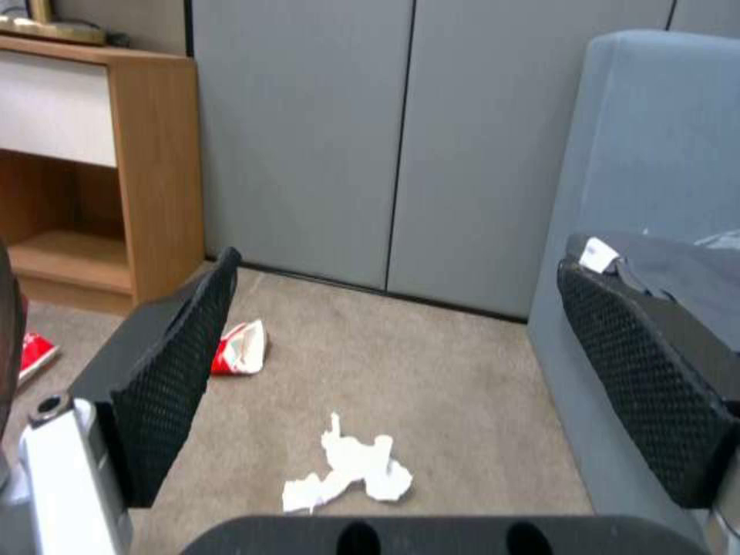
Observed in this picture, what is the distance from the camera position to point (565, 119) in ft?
3.041

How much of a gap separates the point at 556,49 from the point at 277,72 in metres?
0.702

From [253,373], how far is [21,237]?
2.364 feet

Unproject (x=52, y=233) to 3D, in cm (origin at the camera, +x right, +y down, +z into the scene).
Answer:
(-88.1, -9.6, 102.0)

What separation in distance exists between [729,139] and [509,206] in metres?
0.438

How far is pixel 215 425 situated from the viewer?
67.1 centimetres

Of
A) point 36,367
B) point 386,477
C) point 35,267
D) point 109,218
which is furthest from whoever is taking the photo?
point 109,218

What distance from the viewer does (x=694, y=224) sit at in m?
0.757

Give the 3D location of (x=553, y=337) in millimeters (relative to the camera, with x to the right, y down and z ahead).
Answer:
(421, 100, 857)

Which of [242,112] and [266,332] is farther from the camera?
[242,112]

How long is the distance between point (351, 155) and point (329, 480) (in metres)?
0.659

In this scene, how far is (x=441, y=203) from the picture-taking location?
1035 mm

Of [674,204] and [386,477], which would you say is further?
[674,204]

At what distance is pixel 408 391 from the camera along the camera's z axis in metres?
0.809

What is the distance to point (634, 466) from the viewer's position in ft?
1.698

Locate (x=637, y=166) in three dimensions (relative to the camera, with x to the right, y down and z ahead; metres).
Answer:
(0.547, -0.173, 0.759)

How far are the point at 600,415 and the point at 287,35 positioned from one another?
0.941 metres

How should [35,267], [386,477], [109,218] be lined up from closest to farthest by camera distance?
[386,477]
[35,267]
[109,218]

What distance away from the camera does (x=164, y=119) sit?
34.84 inches

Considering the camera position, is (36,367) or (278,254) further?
(278,254)

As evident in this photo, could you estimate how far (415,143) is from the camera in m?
0.998

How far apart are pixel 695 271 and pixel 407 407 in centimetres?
51.5

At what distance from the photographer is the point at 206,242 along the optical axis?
1.163m
